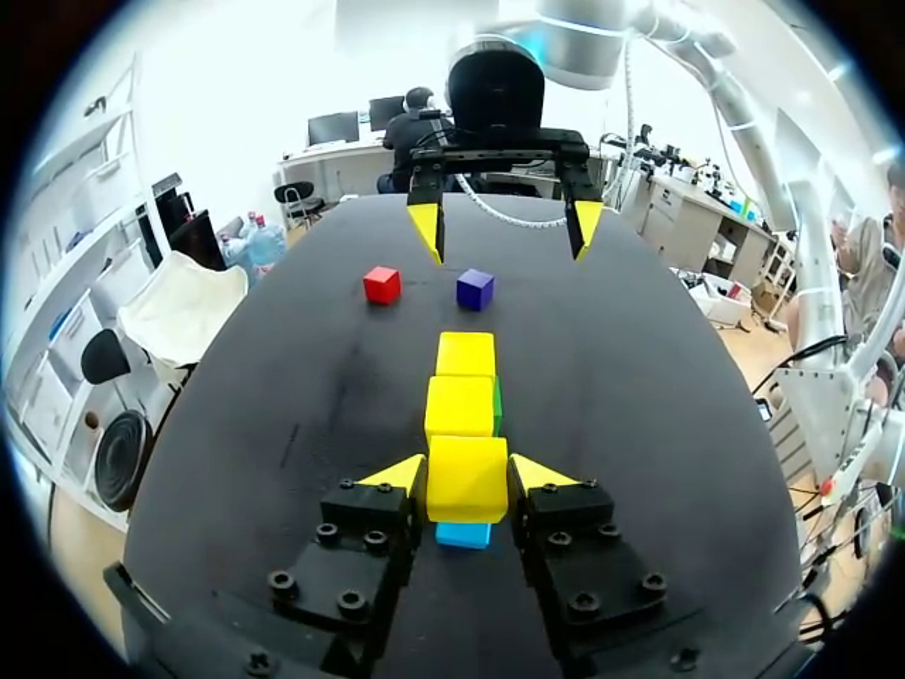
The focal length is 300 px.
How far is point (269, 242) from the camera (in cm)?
152.7
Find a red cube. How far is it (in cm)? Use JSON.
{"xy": [382, 282], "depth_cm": 31.1}
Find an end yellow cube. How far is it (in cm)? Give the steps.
Location: (460, 402)
Opposite edges: (426, 410), (492, 410)
Apparent span = 492 − 426 = 66 px
Actual span ≈ 3.0 cm
Distance = focal length × actual span ÷ apparent span = 300 × 3.0 ÷ 66 = 13.6 cm
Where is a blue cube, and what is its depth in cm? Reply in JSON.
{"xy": [470, 536], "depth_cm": 14.1}
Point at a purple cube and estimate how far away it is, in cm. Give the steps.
Location: (475, 283)
Opposite edges: (473, 308), (476, 270)
Apparent span = √((476 − 473)² + (308 − 270)²) = 38 px
Actual span ≈ 4.2 cm
Distance = focal length × actual span ÷ apparent span = 300 × 4.2 ÷ 38 = 33.2 cm
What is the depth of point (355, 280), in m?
0.368
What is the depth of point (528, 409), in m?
0.239
